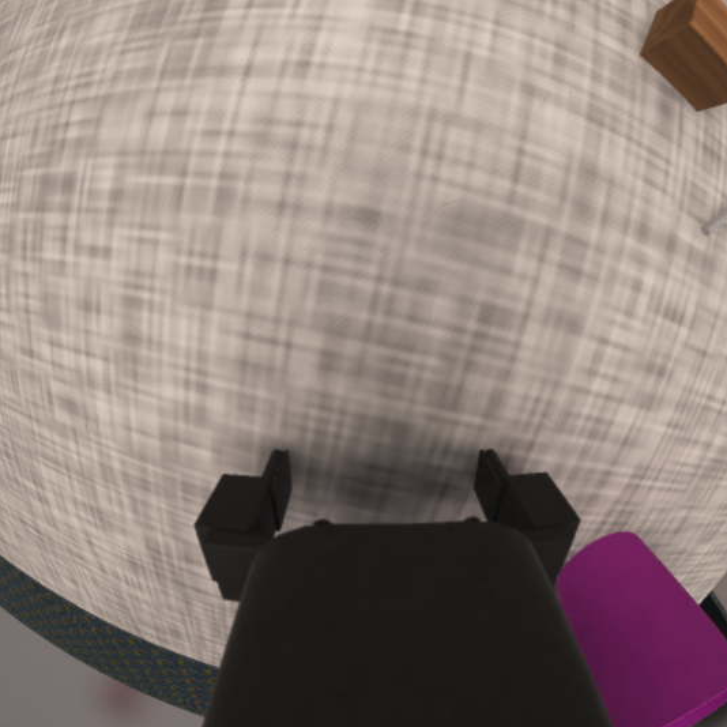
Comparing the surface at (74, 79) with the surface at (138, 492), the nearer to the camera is the surface at (74, 79).
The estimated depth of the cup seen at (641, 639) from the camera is 88 millimetres.
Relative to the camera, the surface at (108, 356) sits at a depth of 134 millimetres.
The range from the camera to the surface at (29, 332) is 133 millimetres.
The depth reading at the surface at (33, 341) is 134 millimetres.
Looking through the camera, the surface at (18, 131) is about 101 millimetres away.
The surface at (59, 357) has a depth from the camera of 136 millimetres.
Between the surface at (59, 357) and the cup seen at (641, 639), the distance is 277 millimetres.
